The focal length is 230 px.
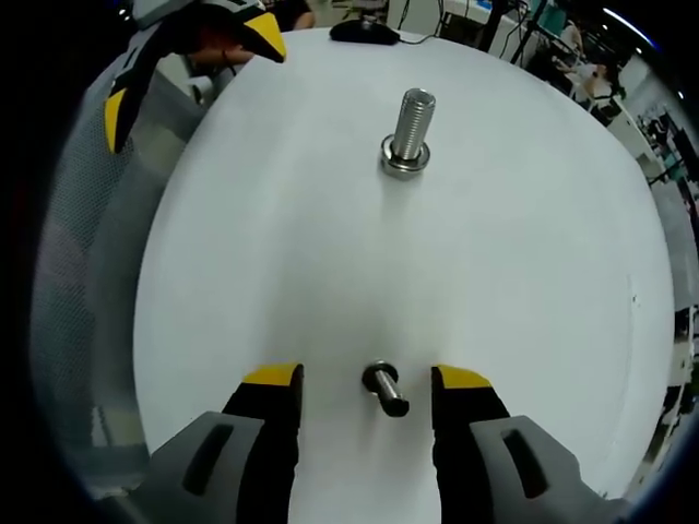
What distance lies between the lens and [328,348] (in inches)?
5.17

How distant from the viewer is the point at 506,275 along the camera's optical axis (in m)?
0.143

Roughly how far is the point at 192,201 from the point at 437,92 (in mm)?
272

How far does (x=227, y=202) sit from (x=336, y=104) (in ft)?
0.448

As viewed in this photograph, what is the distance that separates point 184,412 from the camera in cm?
11.5

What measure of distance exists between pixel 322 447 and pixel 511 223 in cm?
21.3

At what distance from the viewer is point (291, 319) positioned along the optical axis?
0.135 m

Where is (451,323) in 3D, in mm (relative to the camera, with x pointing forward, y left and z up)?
(135, -60, -36)

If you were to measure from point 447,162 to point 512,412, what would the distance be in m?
0.204

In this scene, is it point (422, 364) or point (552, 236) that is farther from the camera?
point (552, 236)

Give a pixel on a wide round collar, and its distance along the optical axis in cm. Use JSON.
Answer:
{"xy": [405, 165], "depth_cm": 14.5}

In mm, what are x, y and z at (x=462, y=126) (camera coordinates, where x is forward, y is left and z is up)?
(179, -104, 138)

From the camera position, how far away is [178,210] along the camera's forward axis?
6.14 inches

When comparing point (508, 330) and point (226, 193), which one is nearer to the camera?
point (508, 330)

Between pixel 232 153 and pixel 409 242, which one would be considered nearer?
pixel 409 242

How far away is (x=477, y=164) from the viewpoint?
0.167 m

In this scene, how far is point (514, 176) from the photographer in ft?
0.545

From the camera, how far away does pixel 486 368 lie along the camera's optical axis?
12.7cm
